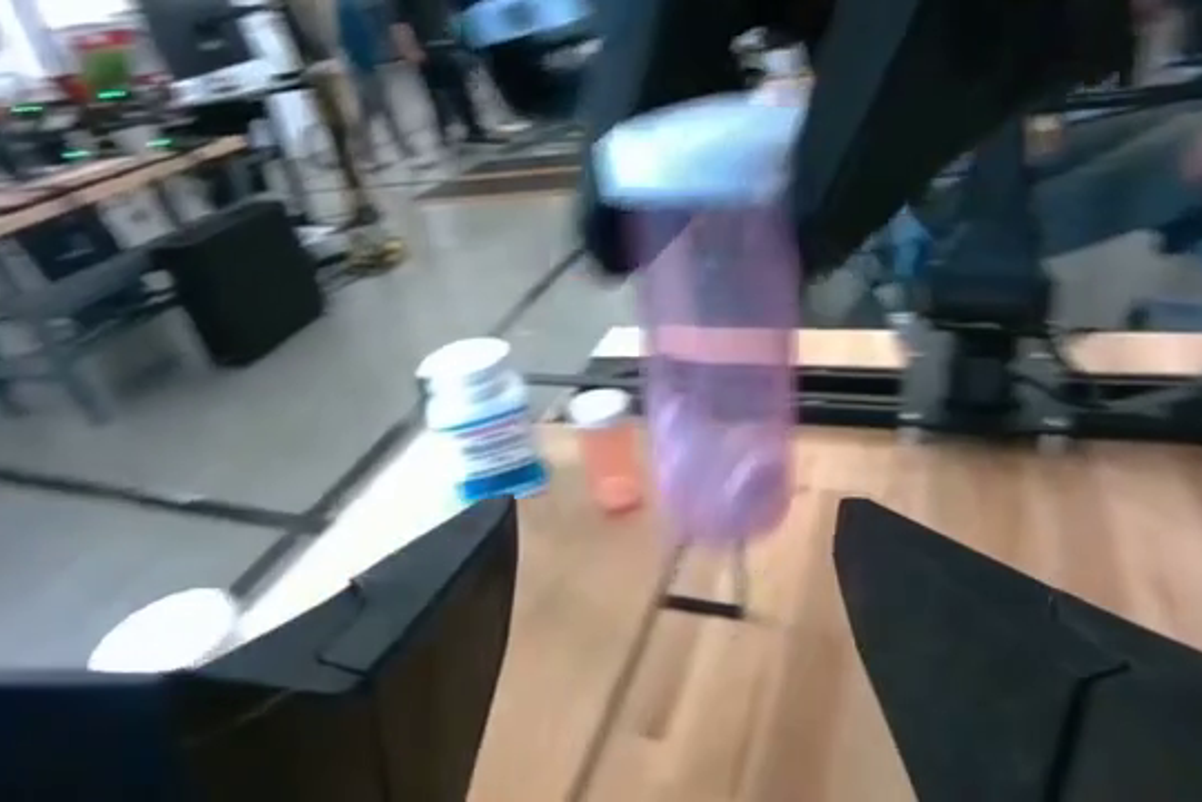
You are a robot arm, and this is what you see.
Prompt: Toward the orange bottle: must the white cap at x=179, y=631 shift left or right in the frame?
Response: Right.

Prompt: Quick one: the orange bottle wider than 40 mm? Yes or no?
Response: No.

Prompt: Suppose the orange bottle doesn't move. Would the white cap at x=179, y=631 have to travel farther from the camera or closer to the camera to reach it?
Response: Farther.

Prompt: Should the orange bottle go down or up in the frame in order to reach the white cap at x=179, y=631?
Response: Down.

